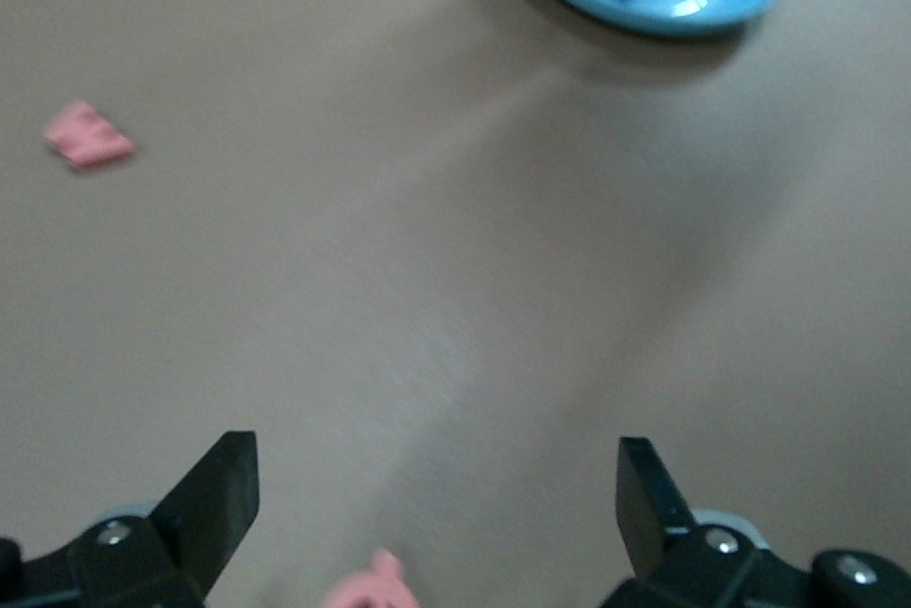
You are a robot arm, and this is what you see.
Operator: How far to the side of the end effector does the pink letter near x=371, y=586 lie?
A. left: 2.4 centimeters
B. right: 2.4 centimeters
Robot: A
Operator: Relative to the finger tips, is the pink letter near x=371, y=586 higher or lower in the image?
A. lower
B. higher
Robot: A
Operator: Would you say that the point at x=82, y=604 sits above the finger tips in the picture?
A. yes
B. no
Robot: B
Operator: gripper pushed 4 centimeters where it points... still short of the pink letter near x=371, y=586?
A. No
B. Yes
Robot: A
